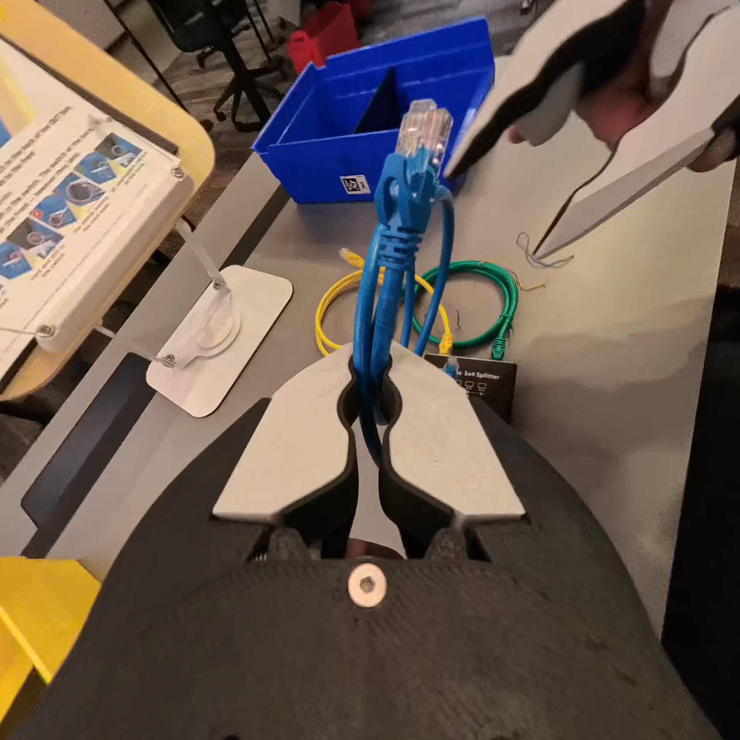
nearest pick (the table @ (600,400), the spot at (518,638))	the spot at (518,638)
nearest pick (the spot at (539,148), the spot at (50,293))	the spot at (50,293)
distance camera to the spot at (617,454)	24.8 centimetres
